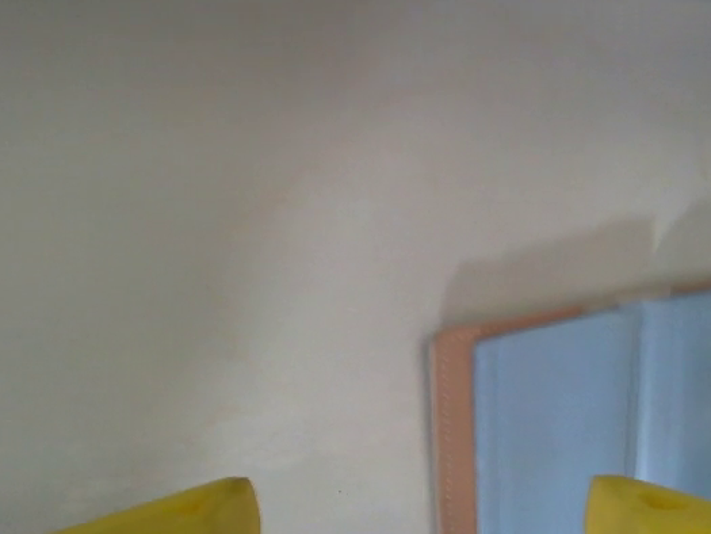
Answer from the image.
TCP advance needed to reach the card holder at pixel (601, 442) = 7.9 centimeters.
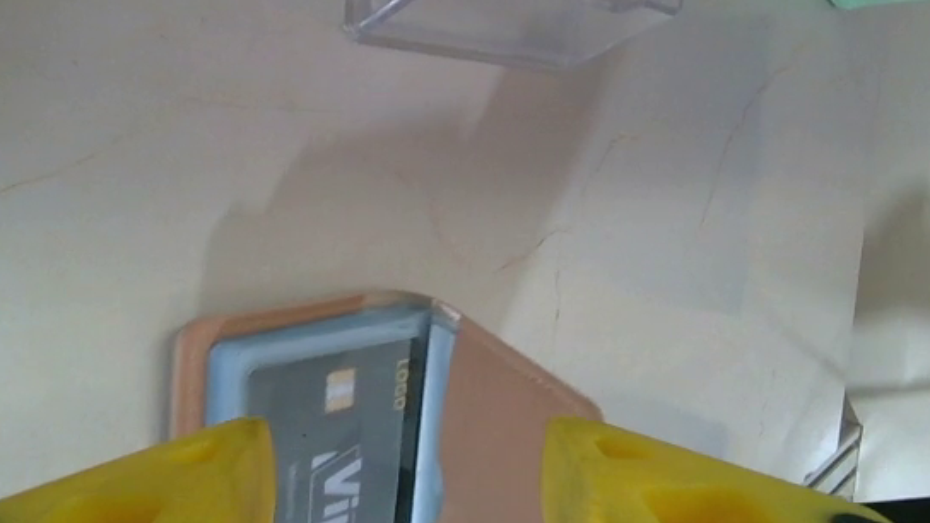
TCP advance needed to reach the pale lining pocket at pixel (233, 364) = 5.5 centimeters.
